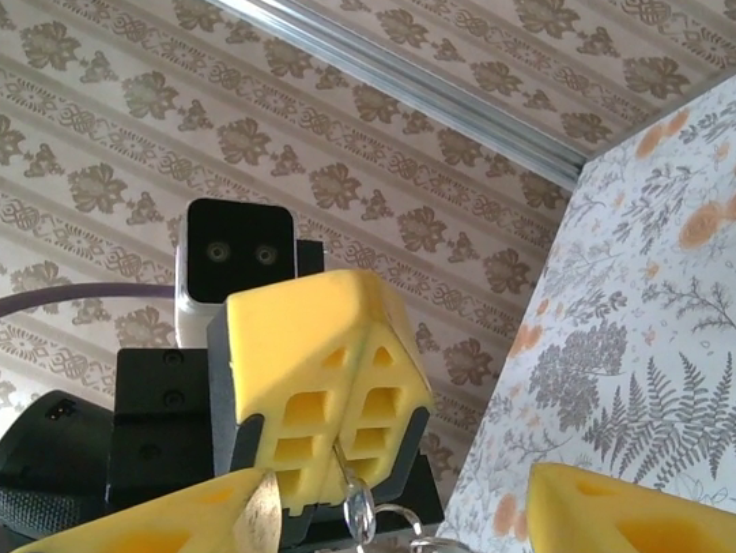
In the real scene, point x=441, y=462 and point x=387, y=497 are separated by 606 mm, point to point.
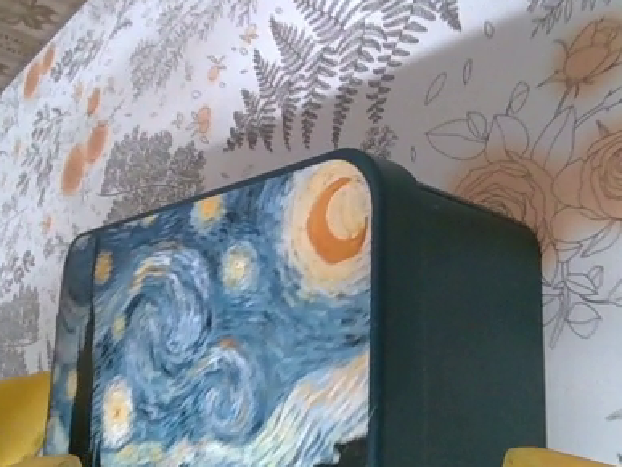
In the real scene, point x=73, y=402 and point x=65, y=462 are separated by 158 mm, point to point.
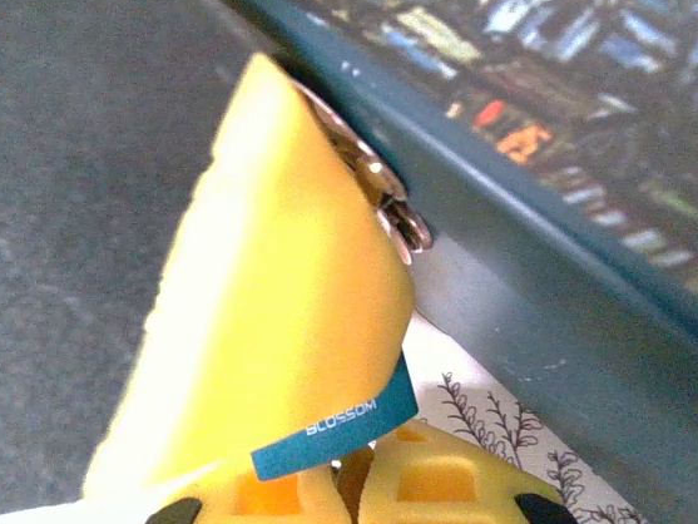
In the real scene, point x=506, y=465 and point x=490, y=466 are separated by 3 mm, point to point.
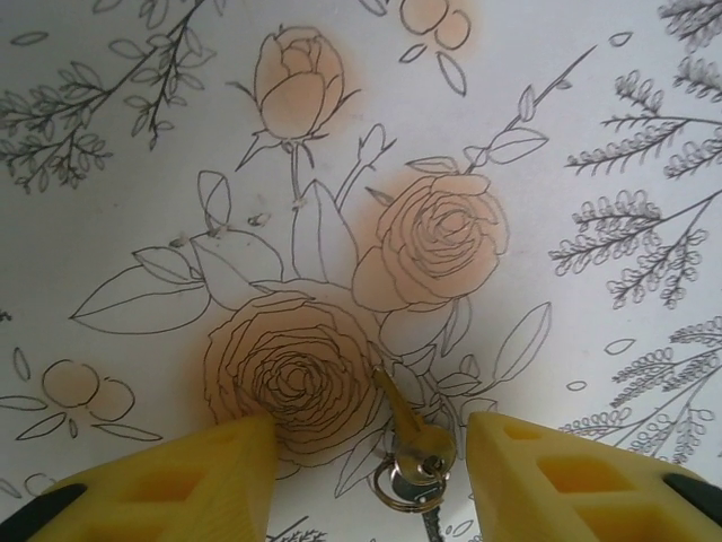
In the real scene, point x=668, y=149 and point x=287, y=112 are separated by 76 mm, point to point.
